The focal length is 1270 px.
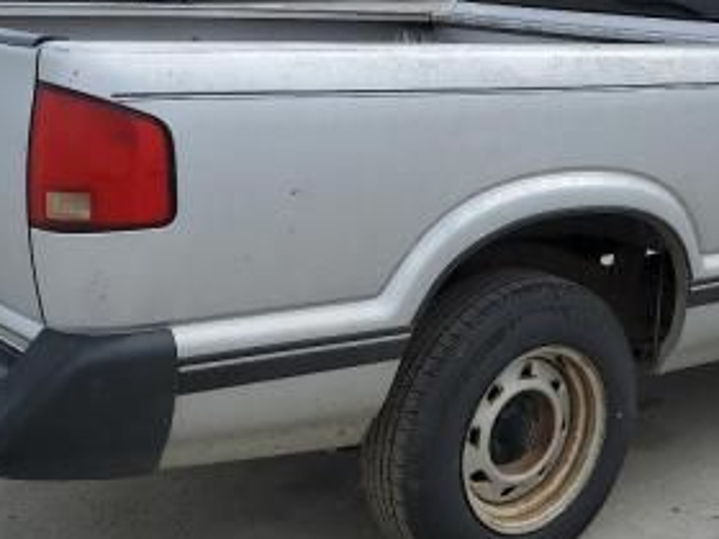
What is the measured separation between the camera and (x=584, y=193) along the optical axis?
9.22 feet

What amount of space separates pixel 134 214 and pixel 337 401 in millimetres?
600

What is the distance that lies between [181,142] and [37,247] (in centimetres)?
33

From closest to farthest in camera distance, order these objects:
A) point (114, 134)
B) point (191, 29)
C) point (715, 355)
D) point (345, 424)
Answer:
point (114, 134), point (345, 424), point (715, 355), point (191, 29)

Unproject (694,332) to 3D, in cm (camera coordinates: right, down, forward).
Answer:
(87, 16, 325)

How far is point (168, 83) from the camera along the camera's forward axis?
2272 mm

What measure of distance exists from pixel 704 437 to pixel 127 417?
2.24m

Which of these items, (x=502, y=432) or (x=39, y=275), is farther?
(x=502, y=432)

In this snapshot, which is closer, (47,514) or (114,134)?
(114,134)

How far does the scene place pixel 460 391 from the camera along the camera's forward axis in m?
2.77

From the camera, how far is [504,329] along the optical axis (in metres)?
2.80

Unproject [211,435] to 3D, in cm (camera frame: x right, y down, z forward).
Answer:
(-28, 32, 251)

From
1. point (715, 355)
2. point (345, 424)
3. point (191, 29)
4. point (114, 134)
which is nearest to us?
point (114, 134)

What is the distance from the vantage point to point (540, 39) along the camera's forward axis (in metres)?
4.04

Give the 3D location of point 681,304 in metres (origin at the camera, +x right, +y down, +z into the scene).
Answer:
(0.82, 0.09, 3.18)

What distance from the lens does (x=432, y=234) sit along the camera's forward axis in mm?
2629

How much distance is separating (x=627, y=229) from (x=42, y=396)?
1462 millimetres

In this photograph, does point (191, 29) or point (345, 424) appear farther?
point (191, 29)

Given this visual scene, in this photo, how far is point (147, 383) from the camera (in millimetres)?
2363

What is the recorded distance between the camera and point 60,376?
2.32 meters

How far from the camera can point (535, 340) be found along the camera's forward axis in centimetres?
287

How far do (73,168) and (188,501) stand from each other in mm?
1566

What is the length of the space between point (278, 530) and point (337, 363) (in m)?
1.03
